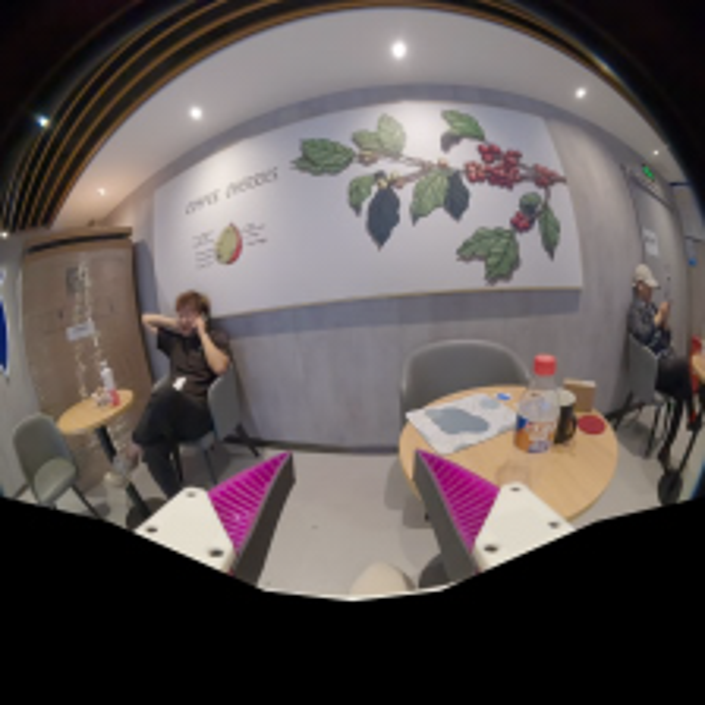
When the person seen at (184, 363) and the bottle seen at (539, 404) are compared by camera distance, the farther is the person.
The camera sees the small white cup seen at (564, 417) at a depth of 1.4 ft.
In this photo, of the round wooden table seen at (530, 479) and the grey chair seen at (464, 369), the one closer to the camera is the round wooden table.
